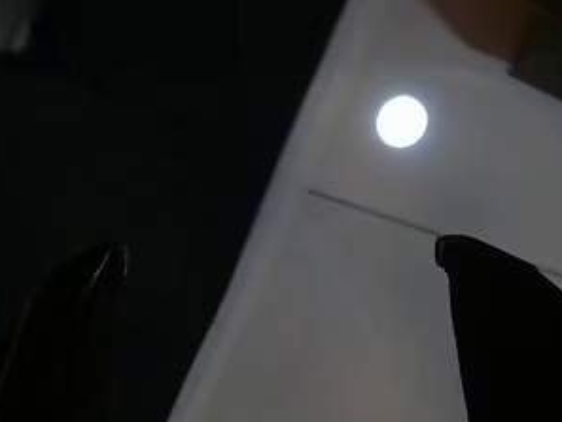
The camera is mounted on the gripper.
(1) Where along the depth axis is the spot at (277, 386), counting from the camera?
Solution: Around 0.748 m.
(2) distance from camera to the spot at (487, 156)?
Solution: Around 0.701 m.
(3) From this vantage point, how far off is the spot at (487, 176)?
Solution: Around 0.708 m.
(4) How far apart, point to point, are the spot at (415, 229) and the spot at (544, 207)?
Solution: Around 0.122 m.
